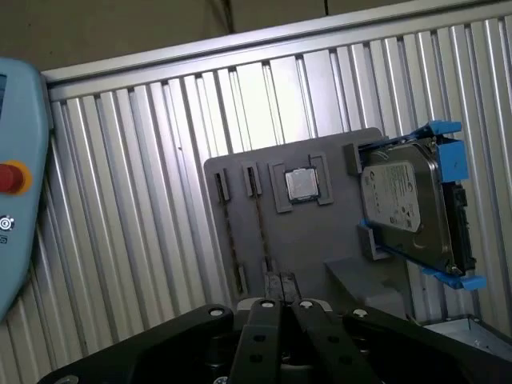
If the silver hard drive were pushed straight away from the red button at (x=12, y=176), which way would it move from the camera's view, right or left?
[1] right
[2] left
1

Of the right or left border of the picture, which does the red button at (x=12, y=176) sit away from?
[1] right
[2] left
1

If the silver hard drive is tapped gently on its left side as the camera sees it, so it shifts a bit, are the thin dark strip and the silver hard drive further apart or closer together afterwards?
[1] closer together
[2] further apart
2

